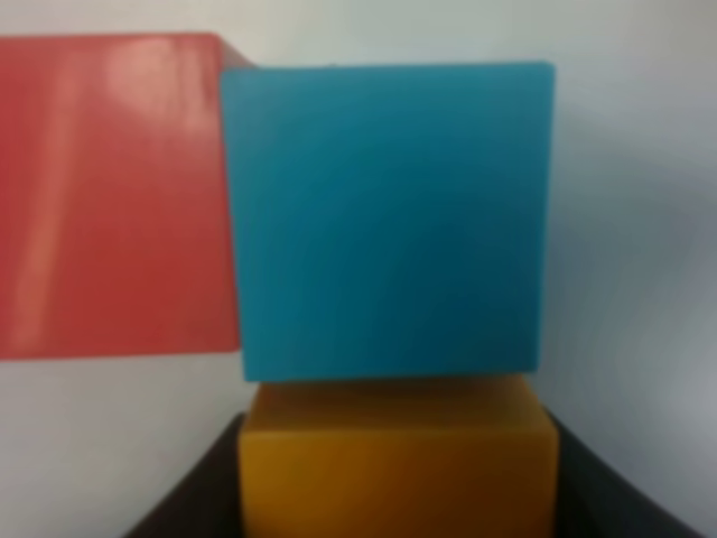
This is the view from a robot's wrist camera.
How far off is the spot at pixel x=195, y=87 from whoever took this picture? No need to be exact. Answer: 0.08 metres
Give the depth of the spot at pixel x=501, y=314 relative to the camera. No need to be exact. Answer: 0.09 metres
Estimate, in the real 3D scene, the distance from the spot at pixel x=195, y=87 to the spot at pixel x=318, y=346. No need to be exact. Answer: 0.04 metres
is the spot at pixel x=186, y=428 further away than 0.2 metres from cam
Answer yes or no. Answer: No
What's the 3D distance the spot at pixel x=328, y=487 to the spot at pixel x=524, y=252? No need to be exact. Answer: 0.04 metres
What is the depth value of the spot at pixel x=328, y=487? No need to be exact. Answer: 0.10 metres
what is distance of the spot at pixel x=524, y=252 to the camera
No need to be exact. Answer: 0.09 metres
